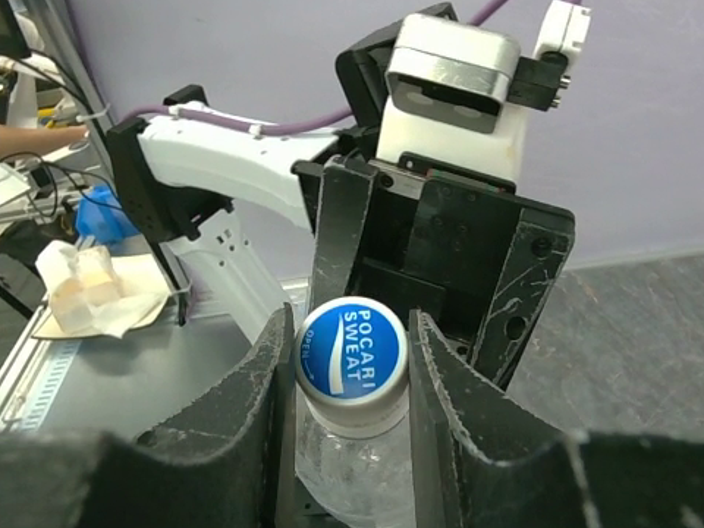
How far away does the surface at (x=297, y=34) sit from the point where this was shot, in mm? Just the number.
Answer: 708
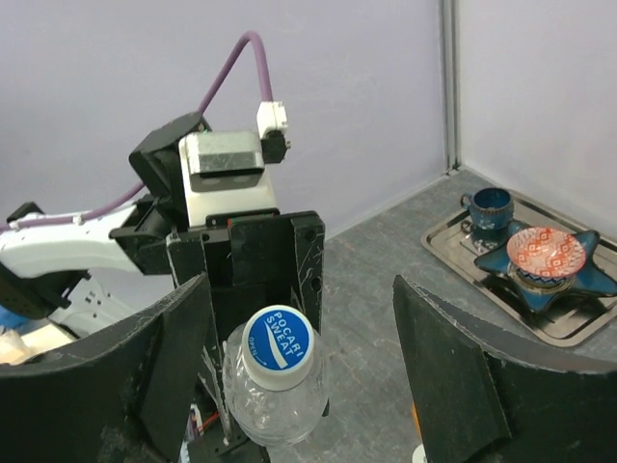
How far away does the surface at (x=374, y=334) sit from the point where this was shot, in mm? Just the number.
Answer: 695
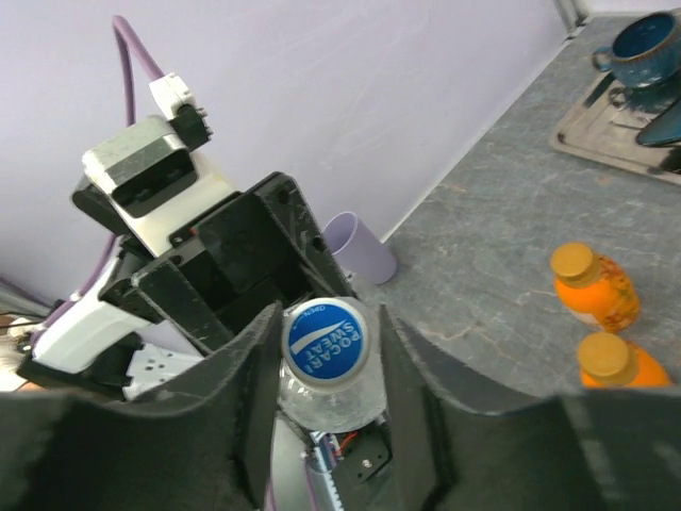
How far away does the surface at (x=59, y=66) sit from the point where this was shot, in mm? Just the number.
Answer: 565
